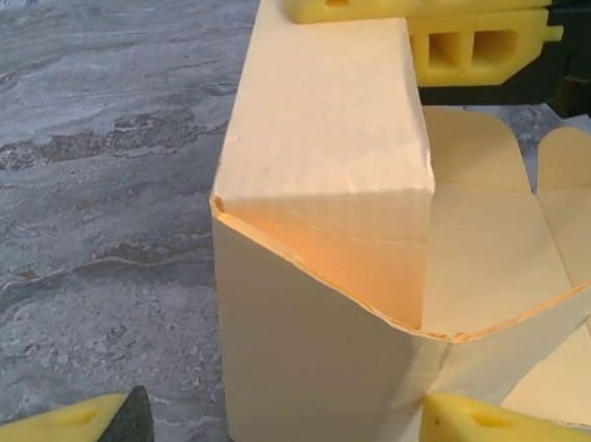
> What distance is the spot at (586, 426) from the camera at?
18.3 cm
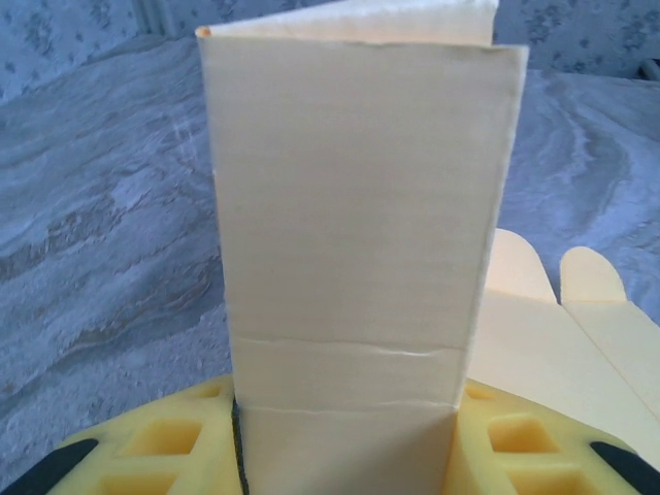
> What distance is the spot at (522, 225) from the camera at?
28.7 cm
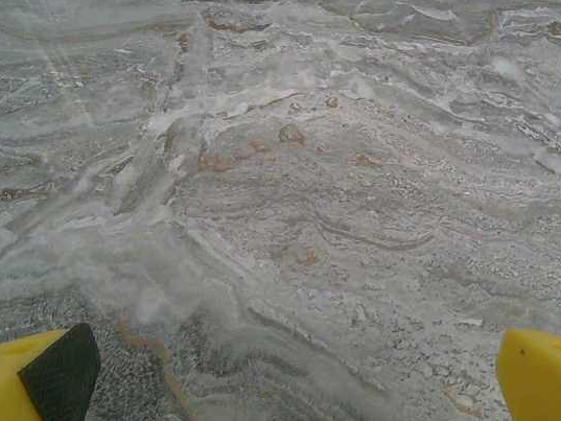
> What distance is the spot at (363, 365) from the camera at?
14.8 cm
